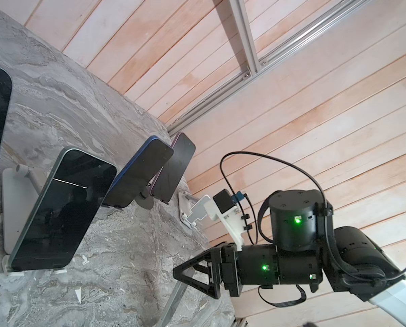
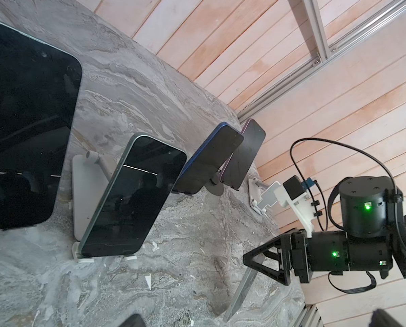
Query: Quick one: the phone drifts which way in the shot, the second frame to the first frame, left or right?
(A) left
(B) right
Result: A
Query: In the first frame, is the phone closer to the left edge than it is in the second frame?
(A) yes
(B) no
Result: A
